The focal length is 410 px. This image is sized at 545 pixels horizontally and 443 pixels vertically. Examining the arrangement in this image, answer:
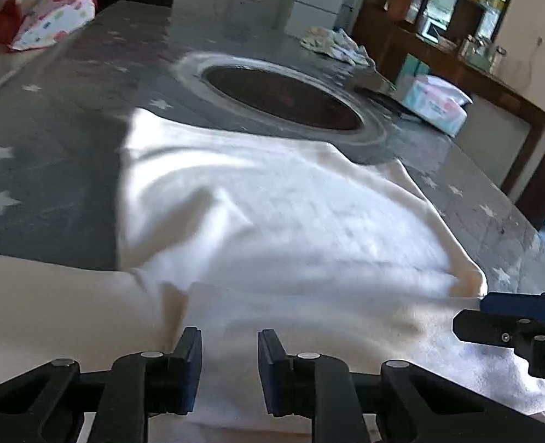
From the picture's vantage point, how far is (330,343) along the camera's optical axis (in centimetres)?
19.4

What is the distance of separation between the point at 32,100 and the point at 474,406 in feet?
1.330

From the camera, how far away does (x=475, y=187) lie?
0.526 m

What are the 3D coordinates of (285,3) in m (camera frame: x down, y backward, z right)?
(-2.286, -3.839, 0.189)

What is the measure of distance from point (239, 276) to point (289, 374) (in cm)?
11.9

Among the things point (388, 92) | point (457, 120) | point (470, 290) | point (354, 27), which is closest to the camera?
point (470, 290)

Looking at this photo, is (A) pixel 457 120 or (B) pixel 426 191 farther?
(A) pixel 457 120

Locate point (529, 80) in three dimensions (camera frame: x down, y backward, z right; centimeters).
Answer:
(-86.2, -201.3, 159.2)

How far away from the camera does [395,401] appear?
8.1 centimetres

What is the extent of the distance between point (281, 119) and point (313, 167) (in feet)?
0.433

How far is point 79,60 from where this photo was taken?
448mm

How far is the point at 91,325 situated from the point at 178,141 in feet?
0.624

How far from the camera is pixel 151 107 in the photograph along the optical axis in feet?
1.254

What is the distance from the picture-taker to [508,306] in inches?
9.11

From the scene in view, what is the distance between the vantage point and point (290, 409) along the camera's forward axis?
103mm

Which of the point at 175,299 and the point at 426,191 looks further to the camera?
the point at 426,191

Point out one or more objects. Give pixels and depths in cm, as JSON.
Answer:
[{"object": "white garment", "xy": [281, 238], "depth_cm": 26.3}]

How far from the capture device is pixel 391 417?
8.1 centimetres
